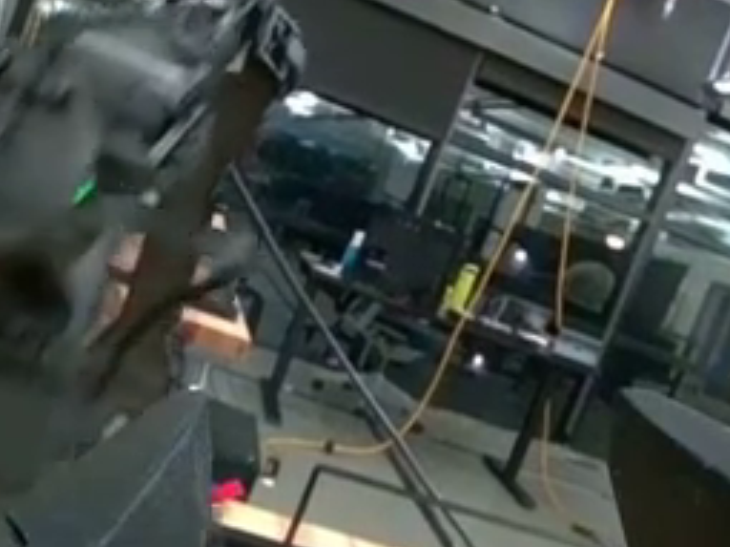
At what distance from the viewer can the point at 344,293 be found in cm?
427.7

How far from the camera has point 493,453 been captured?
14.990 feet

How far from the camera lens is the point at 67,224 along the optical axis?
30.0 centimetres

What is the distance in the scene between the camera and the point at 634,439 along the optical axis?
99 mm

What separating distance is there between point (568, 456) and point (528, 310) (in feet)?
2.54

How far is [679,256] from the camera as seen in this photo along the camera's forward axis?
4.76 meters

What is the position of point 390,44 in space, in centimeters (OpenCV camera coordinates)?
(12.4, -110.5, 446.5)

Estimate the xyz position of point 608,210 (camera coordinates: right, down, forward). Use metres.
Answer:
(1.235, -0.319, 4.698)

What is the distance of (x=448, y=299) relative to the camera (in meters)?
4.39

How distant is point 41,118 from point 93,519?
256 mm

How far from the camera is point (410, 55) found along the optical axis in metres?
4.49

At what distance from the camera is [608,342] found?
468.2 cm

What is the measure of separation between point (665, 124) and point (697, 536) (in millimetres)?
4954

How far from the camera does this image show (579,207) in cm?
467.0

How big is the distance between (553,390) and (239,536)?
3.94m

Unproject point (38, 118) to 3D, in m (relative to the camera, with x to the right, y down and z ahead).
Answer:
(-0.108, -0.051, 0.303)

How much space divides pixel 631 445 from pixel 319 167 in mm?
4337
